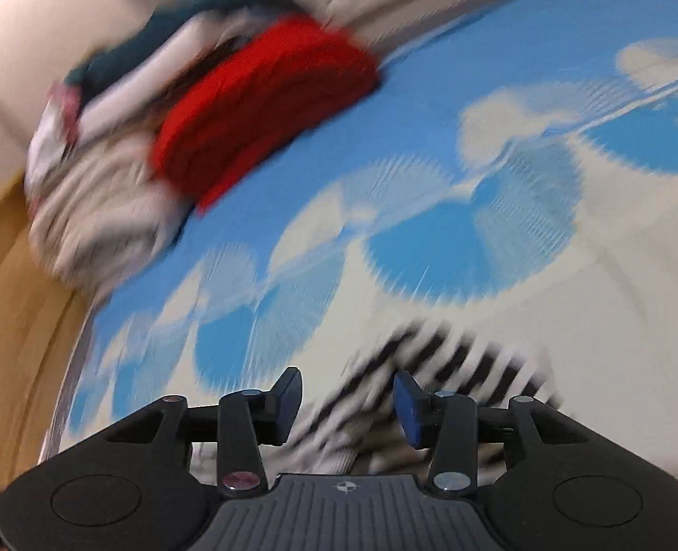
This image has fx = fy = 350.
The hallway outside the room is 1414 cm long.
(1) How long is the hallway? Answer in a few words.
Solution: 1414 cm
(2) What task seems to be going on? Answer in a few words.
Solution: Folding and stacking laundry
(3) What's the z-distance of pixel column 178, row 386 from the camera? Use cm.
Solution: 47.4 centimetres.
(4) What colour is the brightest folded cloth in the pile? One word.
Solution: Red
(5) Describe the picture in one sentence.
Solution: A black two-fingered gripper is over a crumpled black-and-white striped cloth on a blue and white patterned sheet, with a pile of folded fabrics at the upper left.
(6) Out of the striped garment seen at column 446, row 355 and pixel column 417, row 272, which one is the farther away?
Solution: Pixel column 417, row 272.
